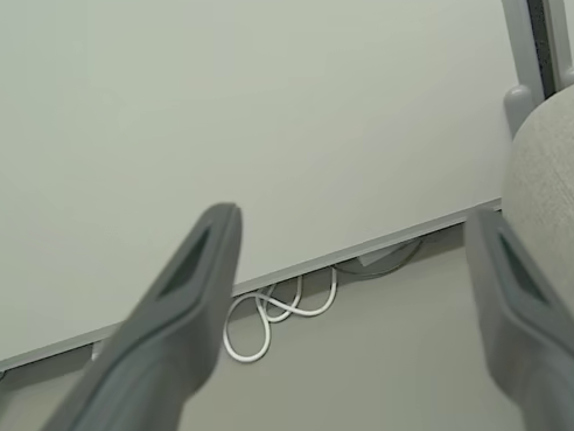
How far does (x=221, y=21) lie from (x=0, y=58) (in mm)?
273

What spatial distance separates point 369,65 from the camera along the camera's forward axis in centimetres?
70.8

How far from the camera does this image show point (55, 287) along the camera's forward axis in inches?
35.82

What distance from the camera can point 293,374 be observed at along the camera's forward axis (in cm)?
80.0

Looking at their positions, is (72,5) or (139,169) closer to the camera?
(72,5)

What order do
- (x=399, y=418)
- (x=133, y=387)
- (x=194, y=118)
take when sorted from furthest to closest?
(x=194, y=118), (x=399, y=418), (x=133, y=387)

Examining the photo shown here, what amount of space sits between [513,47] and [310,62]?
259 millimetres

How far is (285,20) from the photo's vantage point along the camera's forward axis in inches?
26.89

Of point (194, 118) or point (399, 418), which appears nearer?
point (399, 418)

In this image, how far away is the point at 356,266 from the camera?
3.060ft

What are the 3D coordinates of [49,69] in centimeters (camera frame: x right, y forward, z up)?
(-29.0, 72.9, 18.0)

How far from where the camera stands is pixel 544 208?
38.0cm

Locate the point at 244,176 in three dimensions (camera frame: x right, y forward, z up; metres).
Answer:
(-0.058, 0.796, 0.053)

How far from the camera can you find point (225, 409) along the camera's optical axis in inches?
31.42

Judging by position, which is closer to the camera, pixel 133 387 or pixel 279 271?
pixel 133 387

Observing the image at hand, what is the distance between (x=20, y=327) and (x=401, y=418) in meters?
0.63

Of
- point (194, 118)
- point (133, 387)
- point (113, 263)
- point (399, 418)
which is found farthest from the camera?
point (113, 263)

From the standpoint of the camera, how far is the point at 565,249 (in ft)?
1.12

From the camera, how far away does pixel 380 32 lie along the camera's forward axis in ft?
2.25

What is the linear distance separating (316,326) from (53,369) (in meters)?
0.50

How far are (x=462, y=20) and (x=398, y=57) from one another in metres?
0.09

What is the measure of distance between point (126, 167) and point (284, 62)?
0.26 metres

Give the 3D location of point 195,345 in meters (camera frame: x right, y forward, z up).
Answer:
(-0.013, 0.085, -0.019)
